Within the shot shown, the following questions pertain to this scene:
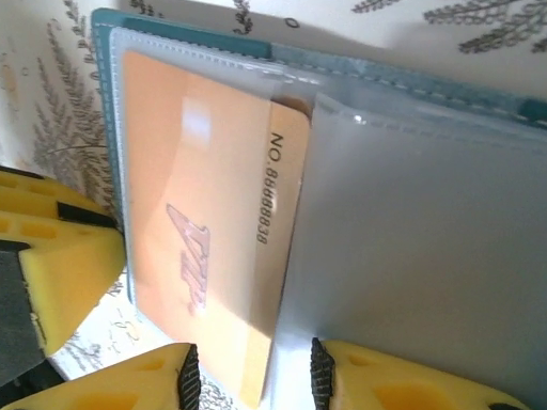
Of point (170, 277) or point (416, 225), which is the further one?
point (170, 277)

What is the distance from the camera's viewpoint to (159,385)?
0.07m

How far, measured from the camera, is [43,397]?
0.07 m

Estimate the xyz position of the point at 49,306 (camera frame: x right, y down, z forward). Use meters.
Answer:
(-0.063, 0.029, 0.114)

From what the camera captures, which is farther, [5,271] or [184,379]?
[5,271]

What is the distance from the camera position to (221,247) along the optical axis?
9.8cm

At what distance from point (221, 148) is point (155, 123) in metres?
0.02

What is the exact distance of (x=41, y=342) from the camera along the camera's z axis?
0.382ft

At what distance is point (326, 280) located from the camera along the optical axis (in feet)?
0.28

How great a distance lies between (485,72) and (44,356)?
0.427 feet

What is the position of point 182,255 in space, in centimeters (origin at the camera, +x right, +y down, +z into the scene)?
(-2.4, 1.3, 11.0)

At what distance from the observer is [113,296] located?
0.579ft

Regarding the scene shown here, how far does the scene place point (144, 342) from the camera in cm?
17.1

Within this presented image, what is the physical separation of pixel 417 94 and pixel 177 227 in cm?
6.6

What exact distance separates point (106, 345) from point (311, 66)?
0.595 ft

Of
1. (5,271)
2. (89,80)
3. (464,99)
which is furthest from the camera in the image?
(89,80)

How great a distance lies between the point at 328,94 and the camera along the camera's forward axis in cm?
7.1

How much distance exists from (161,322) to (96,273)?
2.6 cm

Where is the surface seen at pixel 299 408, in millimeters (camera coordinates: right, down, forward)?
(6, 51, 105)

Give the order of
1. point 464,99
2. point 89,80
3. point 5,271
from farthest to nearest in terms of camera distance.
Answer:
point 89,80
point 5,271
point 464,99

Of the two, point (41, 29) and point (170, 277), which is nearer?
point (170, 277)

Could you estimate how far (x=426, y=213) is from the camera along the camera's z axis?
0.07 meters

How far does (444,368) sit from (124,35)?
0.318ft
